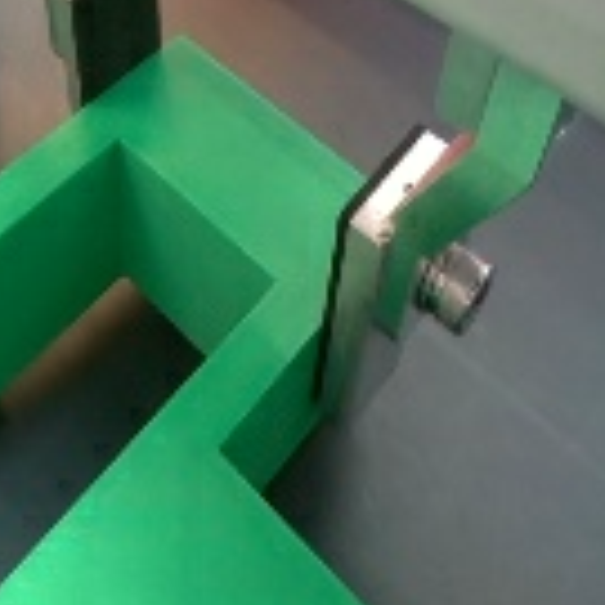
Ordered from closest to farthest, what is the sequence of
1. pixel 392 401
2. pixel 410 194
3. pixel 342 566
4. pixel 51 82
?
pixel 410 194 → pixel 342 566 → pixel 392 401 → pixel 51 82

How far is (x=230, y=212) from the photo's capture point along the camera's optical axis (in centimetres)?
14.4

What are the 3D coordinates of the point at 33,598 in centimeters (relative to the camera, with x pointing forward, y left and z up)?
(9.7, 4.0, -3.3)

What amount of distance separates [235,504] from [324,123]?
12.2 centimetres

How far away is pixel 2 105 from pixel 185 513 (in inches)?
5.23

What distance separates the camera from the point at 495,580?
5.69 inches

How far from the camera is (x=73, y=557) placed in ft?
0.333

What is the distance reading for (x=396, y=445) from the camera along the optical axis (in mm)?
158

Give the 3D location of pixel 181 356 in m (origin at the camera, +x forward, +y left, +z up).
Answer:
(0.162, 0.028, -0.009)

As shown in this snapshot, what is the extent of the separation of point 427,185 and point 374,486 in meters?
0.055

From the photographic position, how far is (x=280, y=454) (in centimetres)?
14.6

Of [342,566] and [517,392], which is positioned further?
[517,392]

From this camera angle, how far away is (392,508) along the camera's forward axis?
14.9 cm

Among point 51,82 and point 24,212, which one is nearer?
point 24,212

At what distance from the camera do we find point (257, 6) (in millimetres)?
241

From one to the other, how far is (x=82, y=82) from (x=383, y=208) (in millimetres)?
77

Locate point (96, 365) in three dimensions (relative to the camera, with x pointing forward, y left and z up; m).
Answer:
(0.156, 0.047, -0.011)

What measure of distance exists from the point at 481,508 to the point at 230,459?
2.35 inches

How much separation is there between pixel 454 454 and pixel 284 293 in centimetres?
5.1

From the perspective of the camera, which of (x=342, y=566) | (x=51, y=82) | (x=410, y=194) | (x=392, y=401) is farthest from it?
(x=51, y=82)

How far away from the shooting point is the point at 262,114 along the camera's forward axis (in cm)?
16.2

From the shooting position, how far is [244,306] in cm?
14.6
